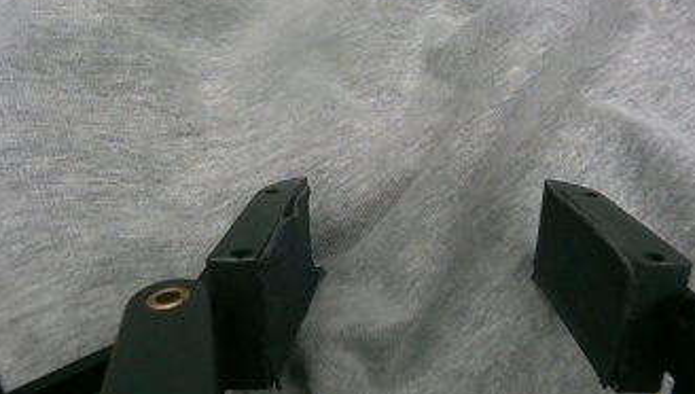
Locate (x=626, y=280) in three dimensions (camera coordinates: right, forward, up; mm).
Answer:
(42, 66, -13)

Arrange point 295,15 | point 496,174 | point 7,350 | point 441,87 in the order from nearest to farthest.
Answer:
point 7,350, point 496,174, point 441,87, point 295,15

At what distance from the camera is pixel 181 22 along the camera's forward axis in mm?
156

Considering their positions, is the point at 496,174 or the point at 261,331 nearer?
the point at 261,331

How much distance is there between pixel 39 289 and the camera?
95mm

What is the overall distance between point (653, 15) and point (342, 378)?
151mm

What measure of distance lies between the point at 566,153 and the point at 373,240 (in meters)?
0.053

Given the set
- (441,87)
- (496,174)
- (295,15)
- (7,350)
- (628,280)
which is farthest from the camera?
(295,15)

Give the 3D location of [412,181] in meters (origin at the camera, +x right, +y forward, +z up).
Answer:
(0.017, 0.117, 0.004)

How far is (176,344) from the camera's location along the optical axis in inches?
2.31

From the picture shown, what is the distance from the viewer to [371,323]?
96 mm

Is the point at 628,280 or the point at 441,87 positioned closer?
the point at 628,280

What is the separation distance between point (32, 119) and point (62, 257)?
37mm

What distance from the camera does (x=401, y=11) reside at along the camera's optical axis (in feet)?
0.509

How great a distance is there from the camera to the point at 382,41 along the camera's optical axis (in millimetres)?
148

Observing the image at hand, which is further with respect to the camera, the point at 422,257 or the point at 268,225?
the point at 422,257

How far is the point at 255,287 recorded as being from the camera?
0.070 m

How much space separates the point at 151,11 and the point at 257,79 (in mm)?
42

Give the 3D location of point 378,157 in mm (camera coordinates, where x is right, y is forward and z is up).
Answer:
(8, 118, 10)

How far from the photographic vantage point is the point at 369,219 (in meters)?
0.113

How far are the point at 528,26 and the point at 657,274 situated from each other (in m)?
0.100

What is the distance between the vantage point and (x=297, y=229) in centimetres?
9.0

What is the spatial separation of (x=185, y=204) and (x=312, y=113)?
1.68 inches
